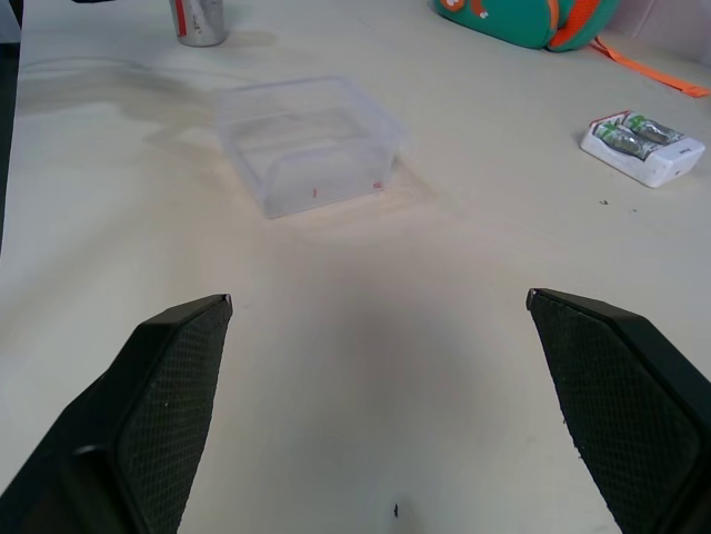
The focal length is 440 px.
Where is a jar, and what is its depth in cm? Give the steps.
Position in the image: (198, 20)
Opposite edges: (174, 23), (224, 23)
Size in the image = 224 - 174 = 50 px
Actual size ~ 5.1 cm
Depth = focal length * actual size / size in the image = 440 * 5.1 / 50 = 44.9 cm
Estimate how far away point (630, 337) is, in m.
0.070
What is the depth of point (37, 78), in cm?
37.8
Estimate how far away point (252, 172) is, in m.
0.300
